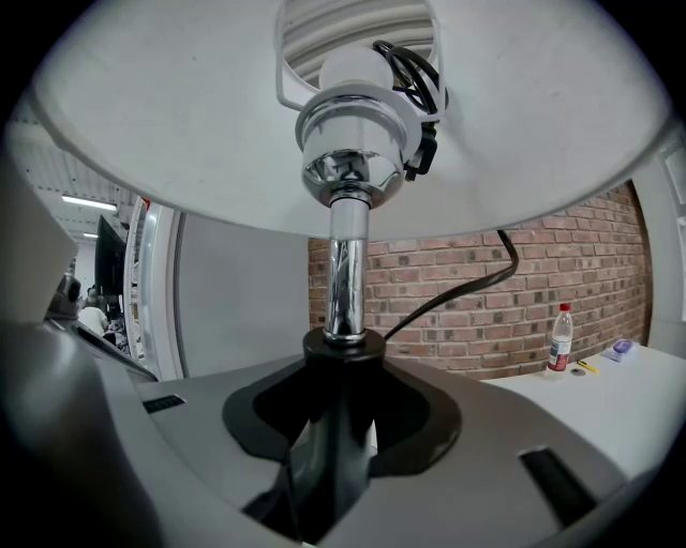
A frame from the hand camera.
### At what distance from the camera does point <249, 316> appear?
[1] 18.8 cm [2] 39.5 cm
[2]

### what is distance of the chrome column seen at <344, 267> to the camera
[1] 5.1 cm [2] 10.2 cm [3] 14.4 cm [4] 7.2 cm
[4]

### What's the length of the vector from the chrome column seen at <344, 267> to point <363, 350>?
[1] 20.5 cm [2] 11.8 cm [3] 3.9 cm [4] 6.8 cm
[3]

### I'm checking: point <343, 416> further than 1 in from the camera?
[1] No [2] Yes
[2]

